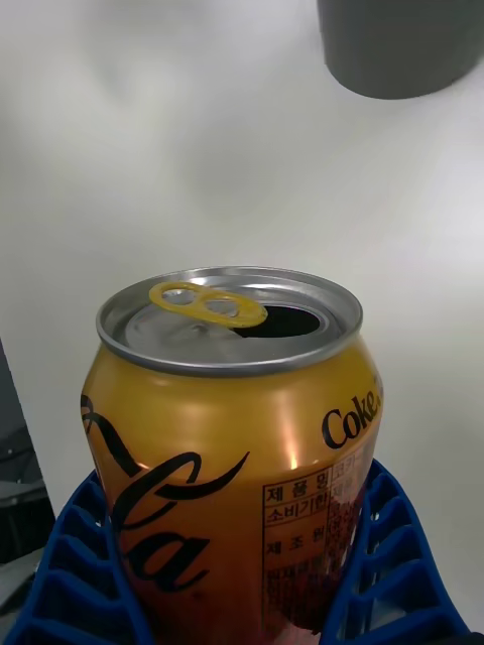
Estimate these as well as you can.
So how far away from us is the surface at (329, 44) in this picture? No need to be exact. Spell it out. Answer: Thirty-eight centimetres
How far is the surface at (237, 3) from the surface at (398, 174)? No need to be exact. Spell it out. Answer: Thirty-four centimetres
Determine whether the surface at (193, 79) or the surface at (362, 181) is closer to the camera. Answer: The surface at (362, 181)
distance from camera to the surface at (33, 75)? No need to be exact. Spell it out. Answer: Fifty-five centimetres
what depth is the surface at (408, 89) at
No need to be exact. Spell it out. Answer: Thirty-six centimetres
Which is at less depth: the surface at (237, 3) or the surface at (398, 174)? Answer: The surface at (398, 174)
